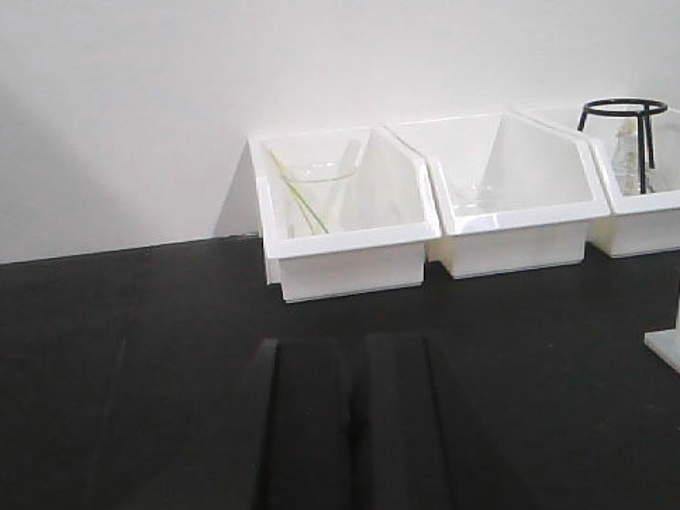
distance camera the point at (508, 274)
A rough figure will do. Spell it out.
Twenty-six inches
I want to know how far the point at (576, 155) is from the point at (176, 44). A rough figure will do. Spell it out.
Seventeen inches
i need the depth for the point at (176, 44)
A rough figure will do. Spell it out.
Twenty-nine inches
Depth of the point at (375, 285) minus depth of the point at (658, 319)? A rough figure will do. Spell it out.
Three inches
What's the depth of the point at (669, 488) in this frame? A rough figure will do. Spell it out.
Fifteen inches
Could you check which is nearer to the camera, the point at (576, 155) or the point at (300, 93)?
The point at (576, 155)
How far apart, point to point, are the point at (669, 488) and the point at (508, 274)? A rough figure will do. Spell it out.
Eleven inches
